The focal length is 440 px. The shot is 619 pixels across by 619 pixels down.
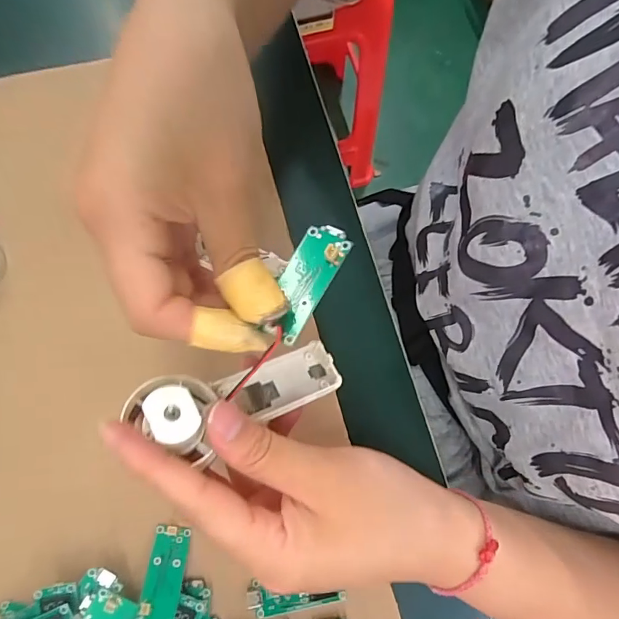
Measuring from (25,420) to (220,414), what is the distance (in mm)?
156

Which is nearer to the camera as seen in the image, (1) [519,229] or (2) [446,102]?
(1) [519,229]

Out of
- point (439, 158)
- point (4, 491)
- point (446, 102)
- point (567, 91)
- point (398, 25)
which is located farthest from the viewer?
point (446, 102)

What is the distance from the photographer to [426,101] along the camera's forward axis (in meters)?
1.24

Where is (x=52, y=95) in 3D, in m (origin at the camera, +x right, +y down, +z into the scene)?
(-0.162, -0.131, 0.294)

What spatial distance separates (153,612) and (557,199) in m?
0.26

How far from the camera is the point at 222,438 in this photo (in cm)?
15.7

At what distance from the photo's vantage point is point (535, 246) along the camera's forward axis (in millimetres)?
199

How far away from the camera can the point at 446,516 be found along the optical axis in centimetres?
16.5

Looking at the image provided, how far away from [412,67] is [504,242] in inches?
45.66

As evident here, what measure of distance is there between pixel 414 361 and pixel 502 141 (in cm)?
15.9

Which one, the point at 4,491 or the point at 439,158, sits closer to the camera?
the point at 4,491

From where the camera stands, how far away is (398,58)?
1188 millimetres

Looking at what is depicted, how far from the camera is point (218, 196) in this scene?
15.5 cm

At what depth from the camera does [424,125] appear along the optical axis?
4.076ft

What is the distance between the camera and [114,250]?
0.468 ft

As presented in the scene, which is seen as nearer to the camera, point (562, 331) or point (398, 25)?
point (562, 331)

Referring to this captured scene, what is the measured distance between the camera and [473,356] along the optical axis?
23.1 cm

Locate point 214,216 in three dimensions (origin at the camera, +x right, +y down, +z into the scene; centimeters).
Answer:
(-3.3, -3.1, 15.8)

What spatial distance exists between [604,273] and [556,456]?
0.08 m

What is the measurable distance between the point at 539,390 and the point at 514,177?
9.4cm

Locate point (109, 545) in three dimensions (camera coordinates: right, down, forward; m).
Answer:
(-0.107, 0.126, 0.217)

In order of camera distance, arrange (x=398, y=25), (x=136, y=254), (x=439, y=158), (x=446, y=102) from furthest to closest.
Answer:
(x=446, y=102), (x=398, y=25), (x=439, y=158), (x=136, y=254)
